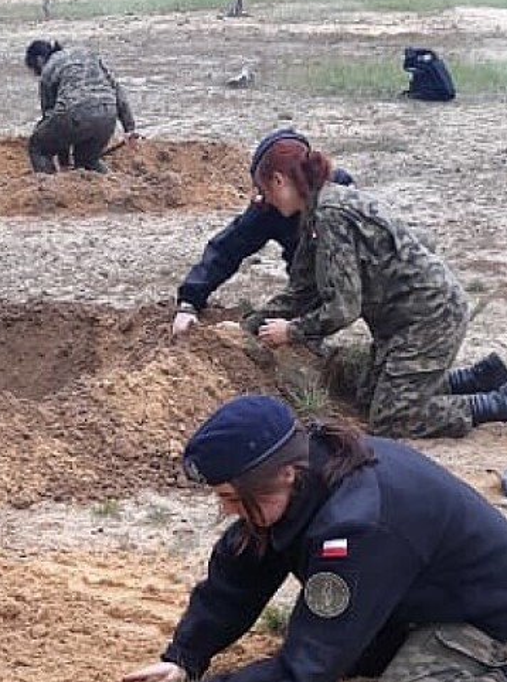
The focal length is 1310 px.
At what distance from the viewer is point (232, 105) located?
1419cm

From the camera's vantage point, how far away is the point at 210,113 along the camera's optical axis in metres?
13.7

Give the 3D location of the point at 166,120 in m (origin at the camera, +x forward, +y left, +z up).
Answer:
(13.42, 0.88, 2.19)

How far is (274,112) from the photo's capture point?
13.9 metres

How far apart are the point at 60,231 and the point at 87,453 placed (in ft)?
13.1

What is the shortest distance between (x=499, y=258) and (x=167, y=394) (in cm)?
356

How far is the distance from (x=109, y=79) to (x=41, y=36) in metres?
12.1

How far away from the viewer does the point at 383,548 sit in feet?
9.22

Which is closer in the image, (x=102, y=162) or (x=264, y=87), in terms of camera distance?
(x=102, y=162)

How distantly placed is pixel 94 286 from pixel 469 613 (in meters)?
4.75

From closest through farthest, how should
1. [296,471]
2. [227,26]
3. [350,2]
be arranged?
[296,471] → [227,26] → [350,2]

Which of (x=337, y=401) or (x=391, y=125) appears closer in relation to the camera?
(x=337, y=401)

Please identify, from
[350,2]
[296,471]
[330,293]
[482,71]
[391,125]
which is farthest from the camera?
[350,2]

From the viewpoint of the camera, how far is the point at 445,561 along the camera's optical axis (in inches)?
120

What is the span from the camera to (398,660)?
3.13 metres

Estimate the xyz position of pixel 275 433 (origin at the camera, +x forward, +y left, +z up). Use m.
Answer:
(2.71, -0.05, -0.19)

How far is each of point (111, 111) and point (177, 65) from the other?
802 cm

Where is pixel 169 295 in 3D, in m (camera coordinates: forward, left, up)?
(7.33, 0.47, 0.25)

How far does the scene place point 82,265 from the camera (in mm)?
8011

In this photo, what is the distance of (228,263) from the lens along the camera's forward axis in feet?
19.3

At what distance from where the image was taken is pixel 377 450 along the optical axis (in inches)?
117

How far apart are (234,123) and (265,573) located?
10360 millimetres

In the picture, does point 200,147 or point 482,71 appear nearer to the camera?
point 200,147
